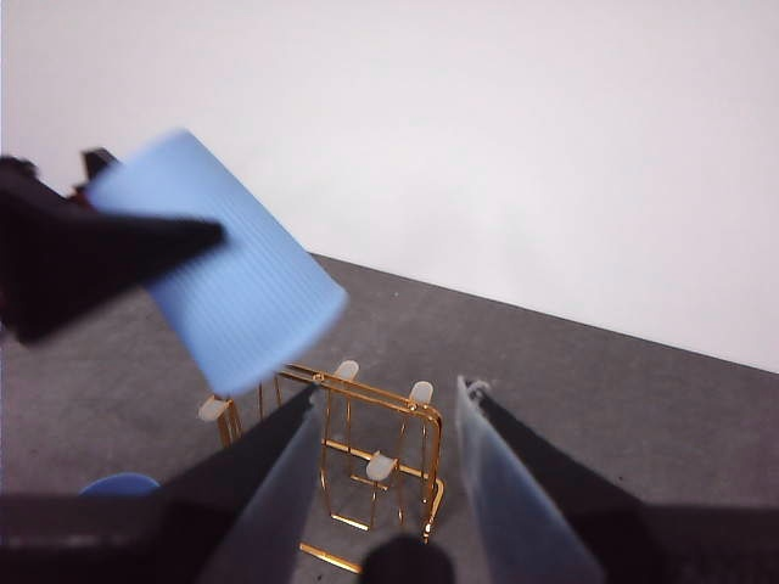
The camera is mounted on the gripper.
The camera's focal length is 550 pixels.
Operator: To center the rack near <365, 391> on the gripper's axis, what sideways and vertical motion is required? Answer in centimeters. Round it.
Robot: 3 cm to the left; 18 cm down
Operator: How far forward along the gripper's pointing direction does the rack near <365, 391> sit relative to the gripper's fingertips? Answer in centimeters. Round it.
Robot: approximately 30 cm
